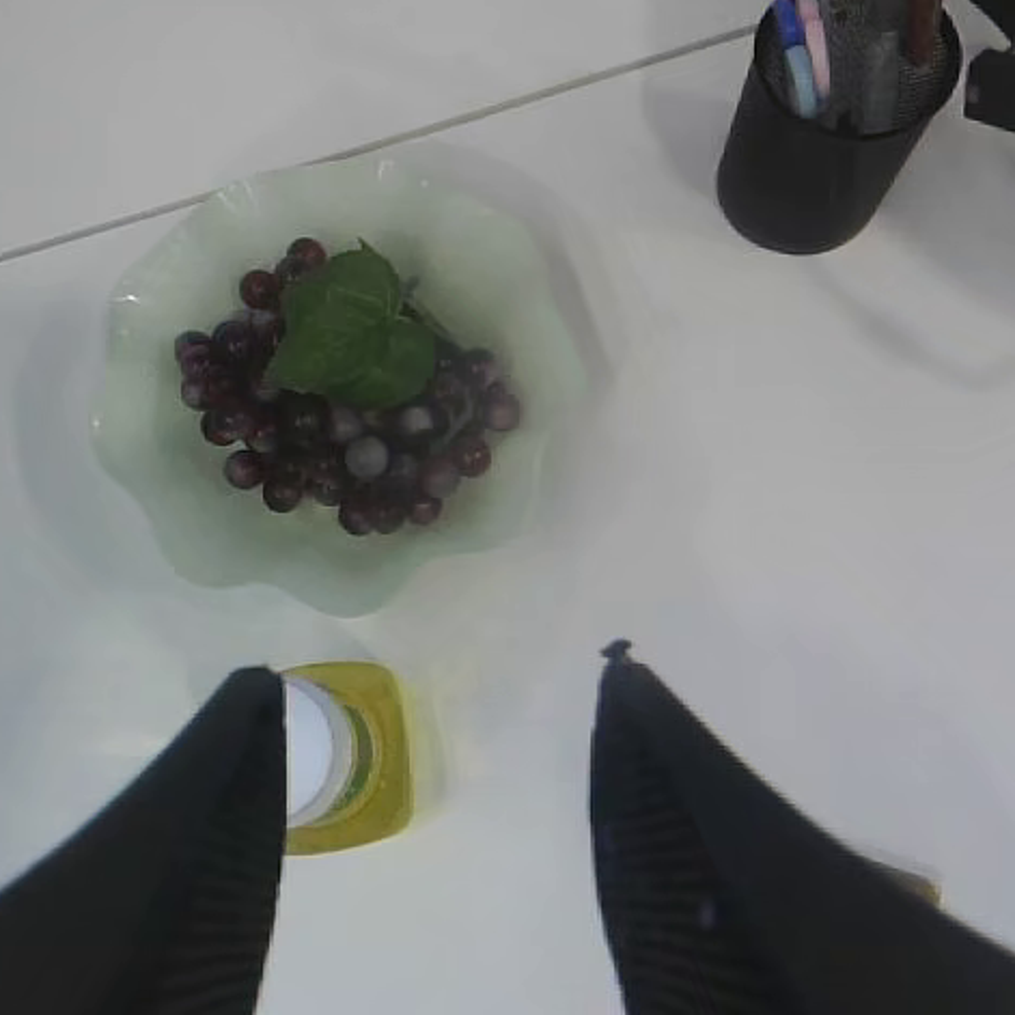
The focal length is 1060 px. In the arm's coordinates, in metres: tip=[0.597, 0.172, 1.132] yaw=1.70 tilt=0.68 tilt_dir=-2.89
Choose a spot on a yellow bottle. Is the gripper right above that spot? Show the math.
Yellow bottle: at (352, 794)
Spot straight below the gripper: (500, 784)
Error right in the image ≈ -0.041 m
Error up in the image ≈ -0.006 m
Image right, in the arm's axes = (cos(yaw), sin(yaw)) = (cos(1.70), sin(1.70)) = (-0.129, 0.992)
Image up, in the arm's axes = (-sin(yaw), cos(yaw)) = (-0.992, -0.129)
Move = error right · image right + error up · image up = -0.041 · (-0.129, 0.992) + (-0.006) · (-0.992, -0.129) = (0.011, -0.040) m
Target = tip + move = (0.597, 0.172) + (0.011, -0.040) = (0.608, 0.132) m
Distance to move = √(0.011² + (-0.040)²) = 0.041 m
Lined up (within 0.02 m)? 0.041 ≥ 0.02, so no
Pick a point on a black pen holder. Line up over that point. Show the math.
Black pen holder: at (800, 184)
Spot straight below the gripper: (500, 784)
Error right in the image ≈ 0.138 m
Error up in the image ≈ 0.259 m
Image right, in the arm's axes = (cos(yaw), sin(yaw)) = (cos(1.70), sin(1.70)) = (-0.129, 0.992)
Image up, in the arm's axes = (-sin(yaw), cos(yaw)) = (-0.992, -0.129)
Move = error right · image right + error up · image up = 0.138 · (-0.129, 0.992) + 0.259 · (-0.992, -0.129) = (-0.275, 0.103) m
Target = tip + move = (0.597, 0.172) + (-0.275, 0.103) = (0.322, 0.275) m
Distance to move = √((-0.275)² + 0.103²) = 0.294 m
Already lined up (within 0.02 m)? 0.294 ≥ 0.02, so no
